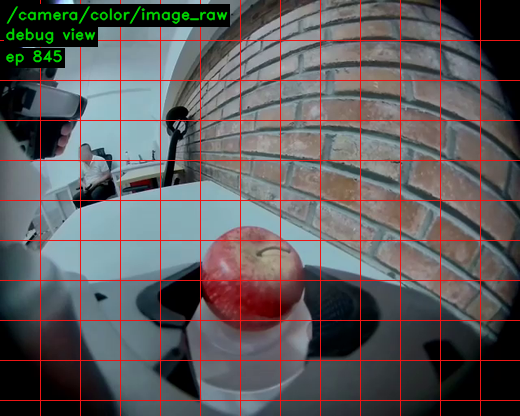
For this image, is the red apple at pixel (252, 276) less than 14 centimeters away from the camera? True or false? True.
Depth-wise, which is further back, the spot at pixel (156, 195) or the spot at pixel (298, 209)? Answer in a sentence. Comparing the spot at pixel (298, 209) and the spot at pixel (156, 195), the more distant object is the spot at pixel (156, 195).
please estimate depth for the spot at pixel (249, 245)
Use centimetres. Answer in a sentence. The spot at pixel (249, 245) has a depth from the camera of 7.7 centimeters.
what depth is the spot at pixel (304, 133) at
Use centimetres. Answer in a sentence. The range from the camera to the spot at pixel (304, 133) is 19.4 centimeters.
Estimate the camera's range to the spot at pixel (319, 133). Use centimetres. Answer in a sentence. Along the camera's viewing axis, the spot at pixel (319, 133) is 17.4 centimeters out.
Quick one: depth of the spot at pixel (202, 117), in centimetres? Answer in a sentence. The distance between the lens and the spot at pixel (202, 117) is 49.8 centimeters.
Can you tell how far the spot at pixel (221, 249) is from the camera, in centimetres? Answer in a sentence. Seen from the camera, the spot at pixel (221, 249) lies at a depth of 7.4 centimeters.
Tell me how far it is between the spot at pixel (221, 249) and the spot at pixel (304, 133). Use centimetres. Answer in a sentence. The distance of the spot at pixel (221, 249) from the spot at pixel (304, 133) is about 22.6 centimeters.
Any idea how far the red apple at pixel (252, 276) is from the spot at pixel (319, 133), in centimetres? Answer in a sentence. The 3D distance between the red apple at pixel (252, 276) and the spot at pixel (319, 133) comes to 22.3 centimeters.
